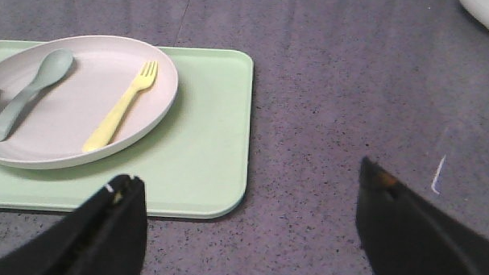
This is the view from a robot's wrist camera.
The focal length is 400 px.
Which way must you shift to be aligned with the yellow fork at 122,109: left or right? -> Left.
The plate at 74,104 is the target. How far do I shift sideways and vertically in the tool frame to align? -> Left by 19.5 cm and down by 10.3 cm.
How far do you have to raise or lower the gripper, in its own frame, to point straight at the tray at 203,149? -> Down by 12.5 cm.
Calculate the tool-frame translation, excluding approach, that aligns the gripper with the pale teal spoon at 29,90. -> Left by 24.6 cm and down by 8.9 cm.
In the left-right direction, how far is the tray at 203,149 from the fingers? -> Left by 4.3 cm.
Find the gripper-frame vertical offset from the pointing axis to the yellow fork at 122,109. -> Down by 10.0 cm.
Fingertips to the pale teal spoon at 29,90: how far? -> 41.9 cm.
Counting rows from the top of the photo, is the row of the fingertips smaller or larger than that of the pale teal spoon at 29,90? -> Larger.
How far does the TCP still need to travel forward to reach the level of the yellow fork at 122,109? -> 29.9 cm.
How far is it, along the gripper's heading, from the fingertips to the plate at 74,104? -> 32.0 cm.
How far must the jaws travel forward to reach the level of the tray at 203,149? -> 25.5 cm.
